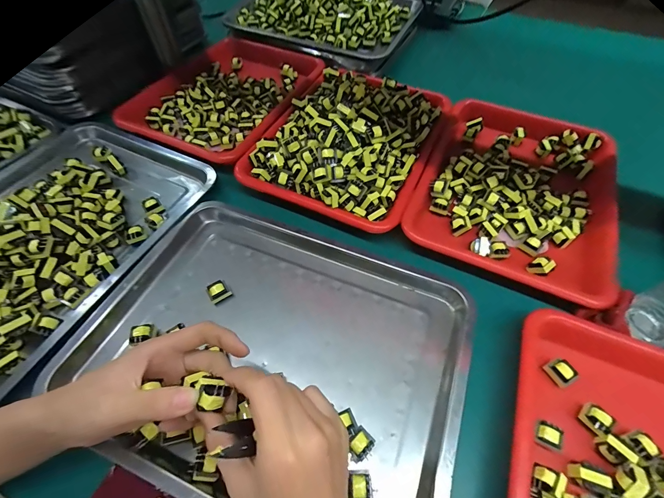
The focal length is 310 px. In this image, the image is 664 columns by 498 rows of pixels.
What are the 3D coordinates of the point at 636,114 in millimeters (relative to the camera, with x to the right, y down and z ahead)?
(799, -352, 818)

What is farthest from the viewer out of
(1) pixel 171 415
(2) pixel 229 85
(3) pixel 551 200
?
(2) pixel 229 85

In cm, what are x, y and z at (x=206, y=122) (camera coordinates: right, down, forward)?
(-21.3, -21.4, 52.9)

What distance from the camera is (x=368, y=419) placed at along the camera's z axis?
12.02 inches

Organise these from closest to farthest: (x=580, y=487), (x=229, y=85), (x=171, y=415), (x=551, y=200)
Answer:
1. (x=171, y=415)
2. (x=580, y=487)
3. (x=551, y=200)
4. (x=229, y=85)

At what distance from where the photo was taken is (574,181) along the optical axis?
0.483 m

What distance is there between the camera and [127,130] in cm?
51.2

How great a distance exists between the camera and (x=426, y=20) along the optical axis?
2.303ft

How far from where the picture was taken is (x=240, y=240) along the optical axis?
1.391ft

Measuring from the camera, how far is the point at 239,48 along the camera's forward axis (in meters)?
0.642

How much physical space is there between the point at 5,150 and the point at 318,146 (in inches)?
19.36

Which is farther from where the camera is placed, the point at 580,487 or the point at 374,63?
the point at 374,63

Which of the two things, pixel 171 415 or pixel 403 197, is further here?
pixel 403 197

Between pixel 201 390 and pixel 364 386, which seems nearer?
pixel 201 390

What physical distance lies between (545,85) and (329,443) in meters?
1.000

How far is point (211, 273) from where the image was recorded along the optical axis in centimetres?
39.7

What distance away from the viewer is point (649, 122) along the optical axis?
81.5 centimetres

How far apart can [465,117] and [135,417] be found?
59.6cm

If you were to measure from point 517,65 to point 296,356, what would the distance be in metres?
0.894

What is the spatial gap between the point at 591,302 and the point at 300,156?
389 millimetres

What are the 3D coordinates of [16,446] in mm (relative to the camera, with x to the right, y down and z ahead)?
(-232, 145, 229)

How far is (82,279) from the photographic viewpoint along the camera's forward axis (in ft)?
1.205

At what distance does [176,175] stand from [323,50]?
37.2 cm
